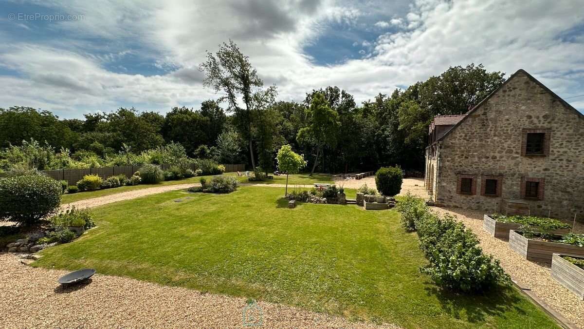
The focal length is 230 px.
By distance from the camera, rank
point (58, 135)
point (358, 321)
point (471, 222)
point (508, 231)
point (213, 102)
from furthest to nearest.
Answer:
point (213, 102) → point (58, 135) → point (471, 222) → point (508, 231) → point (358, 321)

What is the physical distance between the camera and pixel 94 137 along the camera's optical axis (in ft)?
135

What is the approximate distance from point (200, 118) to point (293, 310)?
53595 mm

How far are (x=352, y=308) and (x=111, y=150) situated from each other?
45.2 metres

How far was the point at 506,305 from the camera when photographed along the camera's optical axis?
5.44m

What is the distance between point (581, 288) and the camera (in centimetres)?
569

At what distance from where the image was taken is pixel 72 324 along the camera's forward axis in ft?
17.1

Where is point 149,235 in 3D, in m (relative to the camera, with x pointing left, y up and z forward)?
(6.43, -3.19, 10.20)

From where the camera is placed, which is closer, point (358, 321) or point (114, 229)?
point (358, 321)

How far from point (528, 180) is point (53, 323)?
2081 cm

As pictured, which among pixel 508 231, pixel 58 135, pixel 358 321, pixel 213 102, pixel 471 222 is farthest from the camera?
pixel 213 102

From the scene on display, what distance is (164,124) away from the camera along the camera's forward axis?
178 feet

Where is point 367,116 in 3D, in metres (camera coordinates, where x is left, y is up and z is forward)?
(-15.60, 10.00, 46.88)

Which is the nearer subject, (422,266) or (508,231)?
(422,266)

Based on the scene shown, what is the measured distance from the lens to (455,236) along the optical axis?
279 inches

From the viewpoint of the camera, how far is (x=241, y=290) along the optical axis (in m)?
6.31

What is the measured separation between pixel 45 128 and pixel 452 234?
5366 centimetres

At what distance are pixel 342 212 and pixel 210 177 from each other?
20.0 metres

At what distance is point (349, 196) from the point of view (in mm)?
17844

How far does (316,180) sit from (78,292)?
2460 centimetres

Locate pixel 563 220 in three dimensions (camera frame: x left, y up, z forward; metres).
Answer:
(-14.99, -3.09, 12.48)

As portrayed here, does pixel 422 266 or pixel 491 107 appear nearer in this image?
pixel 422 266

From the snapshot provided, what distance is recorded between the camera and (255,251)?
338 inches
